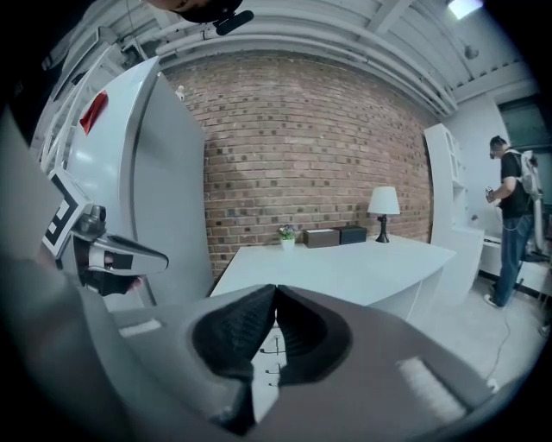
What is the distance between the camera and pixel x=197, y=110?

71.2cm

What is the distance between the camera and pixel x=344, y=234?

76.9cm

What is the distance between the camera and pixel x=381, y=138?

86.9cm

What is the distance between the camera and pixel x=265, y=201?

83.6cm

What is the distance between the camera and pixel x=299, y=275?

47.6cm

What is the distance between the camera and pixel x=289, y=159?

82.0cm

